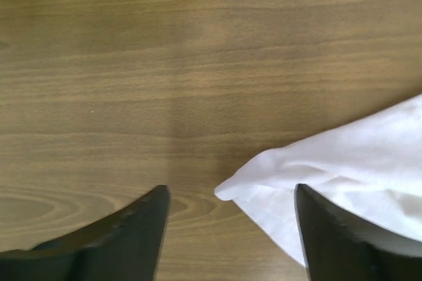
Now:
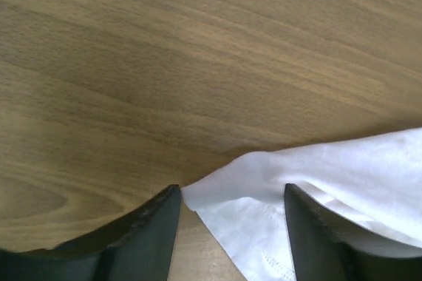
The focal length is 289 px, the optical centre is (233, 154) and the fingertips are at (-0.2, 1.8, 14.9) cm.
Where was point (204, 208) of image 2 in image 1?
[237, 199]
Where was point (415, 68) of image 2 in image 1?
out of view
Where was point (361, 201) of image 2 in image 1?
[360, 172]
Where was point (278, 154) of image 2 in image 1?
[287, 148]
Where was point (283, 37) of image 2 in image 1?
[274, 57]
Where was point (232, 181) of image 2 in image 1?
[252, 176]
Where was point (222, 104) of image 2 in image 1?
[238, 121]
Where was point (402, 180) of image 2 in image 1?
[415, 145]
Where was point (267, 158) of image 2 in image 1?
[277, 153]
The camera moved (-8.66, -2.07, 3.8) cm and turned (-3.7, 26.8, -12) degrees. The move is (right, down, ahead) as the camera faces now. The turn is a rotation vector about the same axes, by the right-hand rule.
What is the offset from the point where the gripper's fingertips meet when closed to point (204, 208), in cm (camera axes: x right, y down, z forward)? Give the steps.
Same point in image 1: (237, 199)
Lens distortion: small
Corrected for the turn = (237, 199) rotated by (3.7, -26.8, 12) degrees = (85, 168)
Parallax in x = 85 - 204 = -119 px
Pixels from centre = 85 - 233 = -148 px
Depth = (focal length * move right - pixels from centre * move ahead) / parallax = (289 * (-8.66) - (-148) * 3.8) / (-119) = (-2502.74 - (-562.4)) / (-119) = -1940.34 / (-119) = 16.3 cm
Right of the camera = (x - centre x) * depth / focal length = (204 - 233) * 16.3 / 289 = -1.6 cm
Down from the camera = (y - centre y) * depth / focal length = (208 - 154) * 16.3 / 289 = 3.0 cm
Offset = (right, down, depth) - fingertips = (-1.6, 3.0, 16.3) - (-0.2, 1.8, 14.9) = (-1.4, 1.2, 1.4) cm
Is that point where the fingertips would close? no
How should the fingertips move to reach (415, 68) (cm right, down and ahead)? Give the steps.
Same point in image 1: out of view, so can't triangulate
Depth ≈ 21.8 cm
Right of the camera ≈ 14.0 cm
Down from the camera ≈ -6.6 cm
Offset = (right, down, depth) - fingertips = (14.0, -6.6, 21.8) - (-0.2, 1.8, 14.9) = (14.2, -8.4, 6.9) cm
Is that point where the fingertips would close? no
